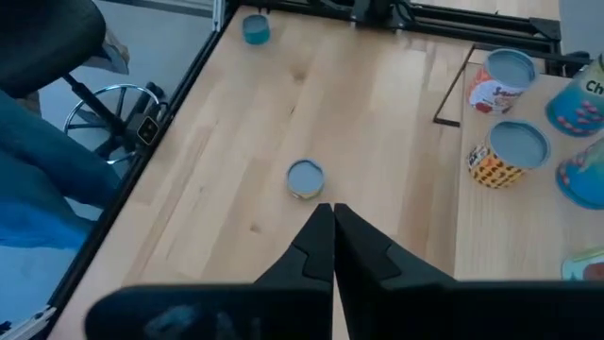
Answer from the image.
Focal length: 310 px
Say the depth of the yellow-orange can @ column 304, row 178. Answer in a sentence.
In this image, the depth of the yellow-orange can @ column 304, row 178 is roughly 52.2 centimetres.
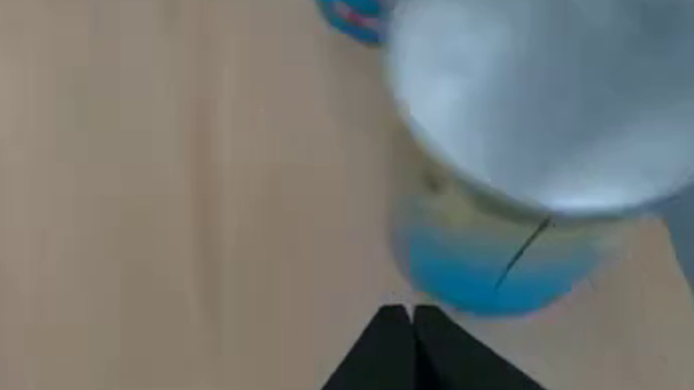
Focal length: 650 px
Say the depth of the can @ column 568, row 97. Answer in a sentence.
In this image, the depth of the can @ column 568, row 97 is roughly 11.8 centimetres.
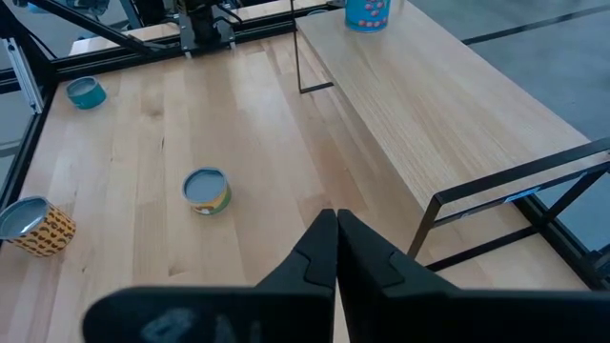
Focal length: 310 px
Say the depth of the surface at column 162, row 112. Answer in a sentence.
In this image, the depth of the surface at column 162, row 112 is roughly 60.8 centimetres.
